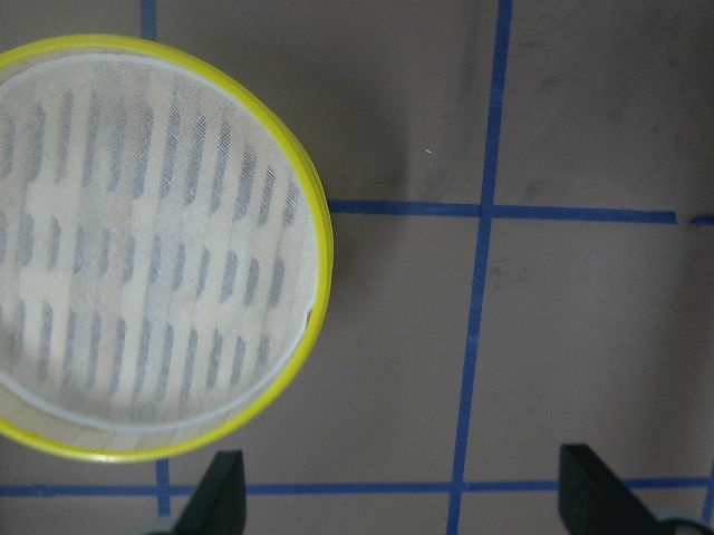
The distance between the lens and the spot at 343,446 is 42 cm.
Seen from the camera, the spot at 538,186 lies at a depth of 39 cm.
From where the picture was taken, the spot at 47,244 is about 29 cm away.
